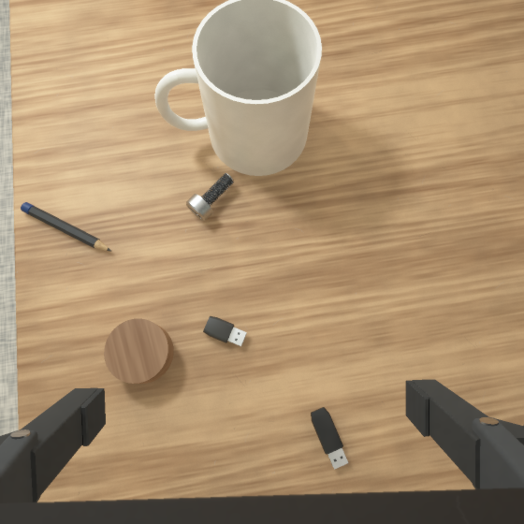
Q1. Is the pencil inside 510 millimetres of the manipulator's finger tips? (Y/N)
A1. Y

Q2. For the gripper to line up with the plug at (328, 437), what vertical move in the gripper's frame is needed?
A2. Move 95 millimetres down.

Q3. To point the jaws dead-on at the mug, how much should they move horizontally and vertically in the end effector's frame?
A3. It needs 2 millimetres to the left and 207 millimetres up.

Q4. The cylinder is to the right of the end effector, true? (Y/N)
A4. N

Q5. How far ahead of the fingertips is the bolt, measured along the gripper's pointing direction?
A5. Approximately 236 millimetres.

Q6. Check the wrist cam and decide if the hand goes up or down to aim at the bolt.
A6. Needs to go up.

Q7. Estimate the distance from the camera to the plug at (328, 437).
A7. Estimated at 352 millimetres.

